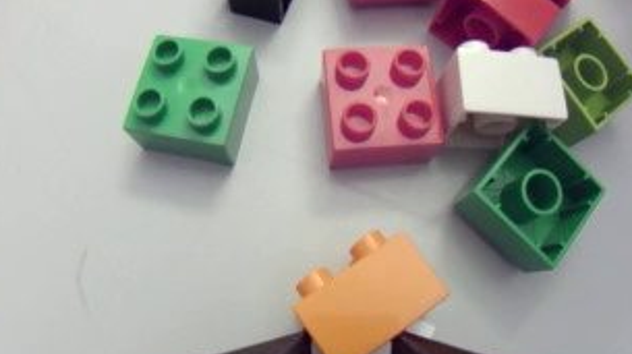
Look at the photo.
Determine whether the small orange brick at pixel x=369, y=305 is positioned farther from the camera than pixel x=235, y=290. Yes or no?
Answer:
no
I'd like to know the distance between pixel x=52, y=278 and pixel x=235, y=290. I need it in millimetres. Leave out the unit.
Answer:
62
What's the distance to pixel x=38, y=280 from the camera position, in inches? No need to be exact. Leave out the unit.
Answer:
5
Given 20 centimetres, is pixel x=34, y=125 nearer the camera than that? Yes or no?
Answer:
yes
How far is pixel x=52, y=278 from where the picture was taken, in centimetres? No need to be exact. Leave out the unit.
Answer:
13
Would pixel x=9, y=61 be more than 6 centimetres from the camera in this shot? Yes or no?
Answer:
yes
